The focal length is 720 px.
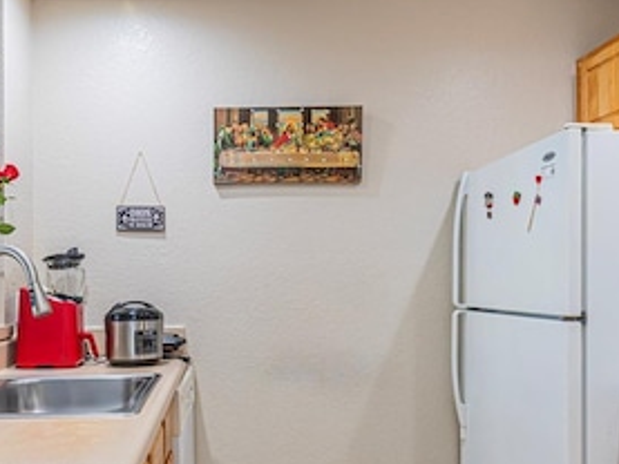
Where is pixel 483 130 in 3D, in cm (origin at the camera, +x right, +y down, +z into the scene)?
(74, -42, 318)

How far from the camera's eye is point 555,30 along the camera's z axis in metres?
3.25

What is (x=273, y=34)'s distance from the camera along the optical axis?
10.4 ft

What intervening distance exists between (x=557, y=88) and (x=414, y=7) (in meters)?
0.70

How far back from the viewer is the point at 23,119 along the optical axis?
2.94 m

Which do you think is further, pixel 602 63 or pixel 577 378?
pixel 602 63

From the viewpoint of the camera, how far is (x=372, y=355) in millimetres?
3067

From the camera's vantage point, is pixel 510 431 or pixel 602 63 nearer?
pixel 510 431

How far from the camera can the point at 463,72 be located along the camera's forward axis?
126 inches

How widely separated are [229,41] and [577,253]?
1.76 meters

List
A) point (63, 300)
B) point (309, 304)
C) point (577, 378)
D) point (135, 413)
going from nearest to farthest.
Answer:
1. point (135, 413)
2. point (577, 378)
3. point (63, 300)
4. point (309, 304)

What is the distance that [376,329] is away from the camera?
308 centimetres

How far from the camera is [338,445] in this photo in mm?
3021

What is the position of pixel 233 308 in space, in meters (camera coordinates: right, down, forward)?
(-0.33, 0.34, 3.05)

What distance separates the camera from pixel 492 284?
265 cm

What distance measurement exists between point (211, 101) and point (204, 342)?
1033 mm

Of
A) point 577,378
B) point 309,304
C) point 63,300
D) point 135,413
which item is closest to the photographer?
point 135,413

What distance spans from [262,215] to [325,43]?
0.78 metres

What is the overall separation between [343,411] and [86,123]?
1.65m

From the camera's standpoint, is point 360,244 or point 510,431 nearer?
point 510,431

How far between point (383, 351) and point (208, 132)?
1.20 m

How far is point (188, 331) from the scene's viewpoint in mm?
3031

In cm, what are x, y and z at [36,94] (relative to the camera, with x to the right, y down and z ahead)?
(-116, -58, 308)
